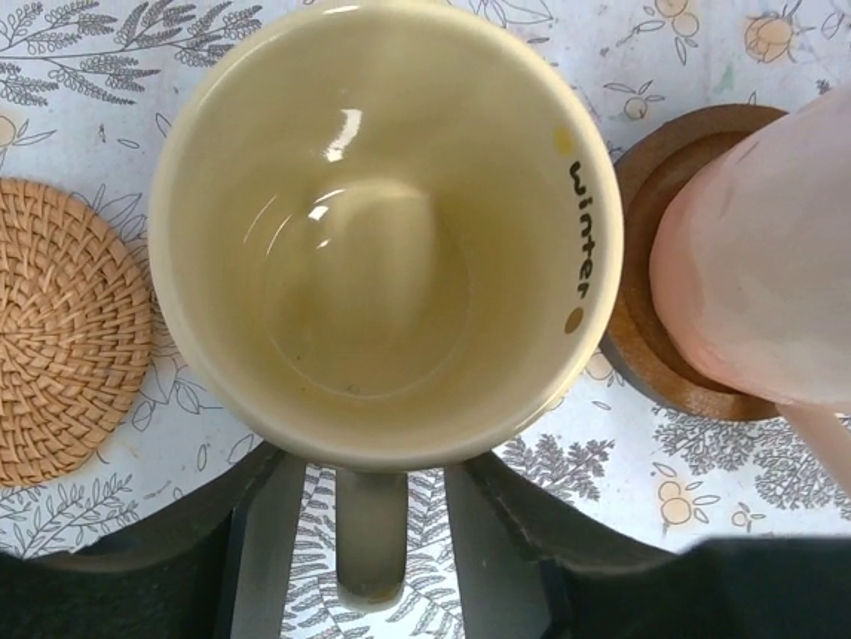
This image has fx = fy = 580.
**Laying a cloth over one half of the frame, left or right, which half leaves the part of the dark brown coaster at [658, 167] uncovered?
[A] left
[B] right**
[A]

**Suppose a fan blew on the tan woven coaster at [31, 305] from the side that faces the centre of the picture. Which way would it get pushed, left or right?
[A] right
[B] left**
[B]

